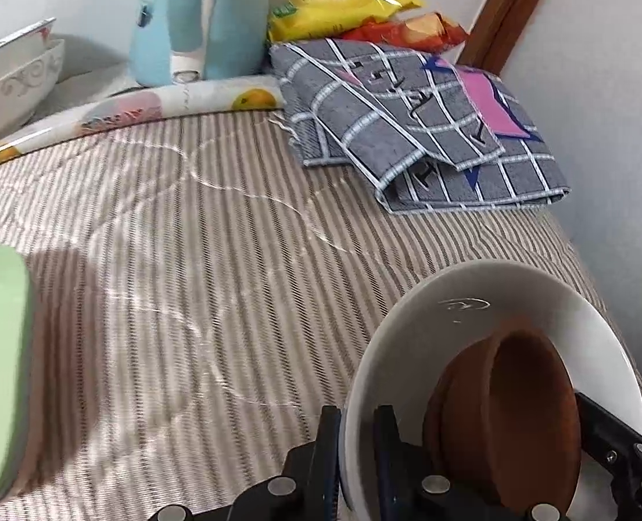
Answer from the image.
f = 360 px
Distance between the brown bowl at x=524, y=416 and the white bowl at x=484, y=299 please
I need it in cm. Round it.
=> Approximately 5 cm
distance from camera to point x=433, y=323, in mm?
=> Approximately 110 mm
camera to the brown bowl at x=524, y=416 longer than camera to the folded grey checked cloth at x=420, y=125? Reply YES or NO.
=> NO
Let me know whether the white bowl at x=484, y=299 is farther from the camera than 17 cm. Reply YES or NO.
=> NO
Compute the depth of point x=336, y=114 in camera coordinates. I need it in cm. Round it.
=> Approximately 24 cm
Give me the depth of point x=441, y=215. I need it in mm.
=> Approximately 276 mm
